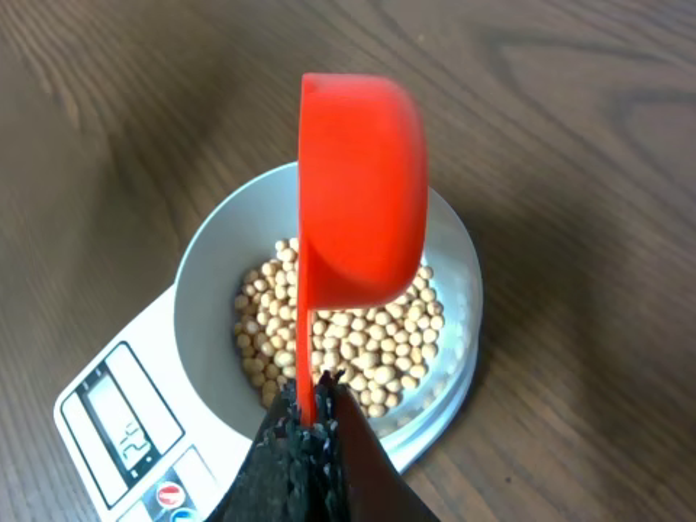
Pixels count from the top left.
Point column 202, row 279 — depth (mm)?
About 201 millimetres
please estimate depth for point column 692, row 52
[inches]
About 11.6 inches
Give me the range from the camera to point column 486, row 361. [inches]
About 9.4 inches
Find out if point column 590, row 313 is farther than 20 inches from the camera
Nope
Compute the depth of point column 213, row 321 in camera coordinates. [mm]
About 205 millimetres
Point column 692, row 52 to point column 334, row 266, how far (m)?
About 0.311 metres
